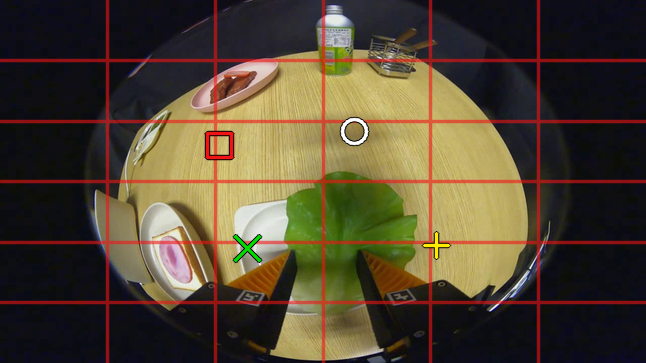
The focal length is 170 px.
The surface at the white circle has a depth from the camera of seven inches.
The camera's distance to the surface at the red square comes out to eight inches.
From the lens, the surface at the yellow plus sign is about six inches away.
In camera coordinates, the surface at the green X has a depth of six inches.
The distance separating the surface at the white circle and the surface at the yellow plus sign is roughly seven inches.
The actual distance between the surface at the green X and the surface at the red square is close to seven inches.
